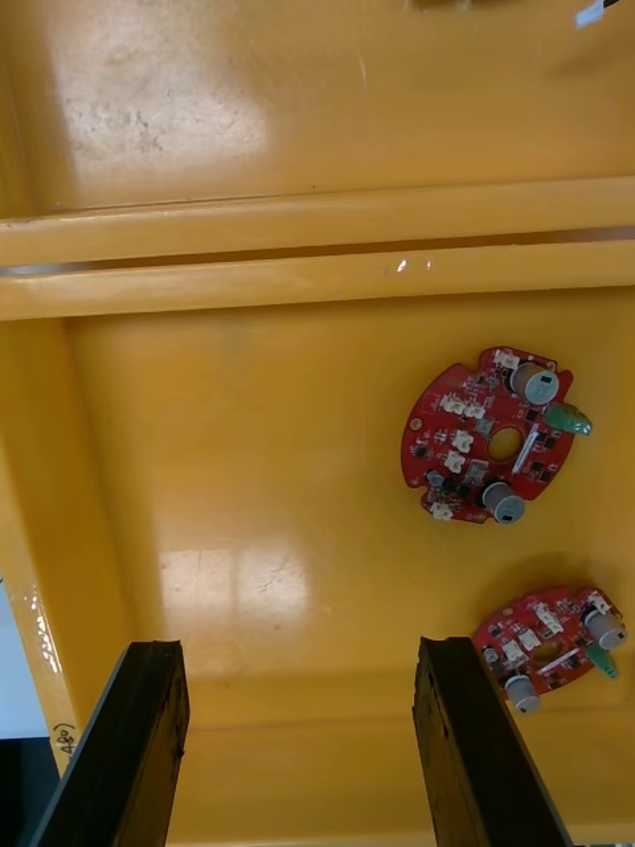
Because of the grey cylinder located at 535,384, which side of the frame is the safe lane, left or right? left
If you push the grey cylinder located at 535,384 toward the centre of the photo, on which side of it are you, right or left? right
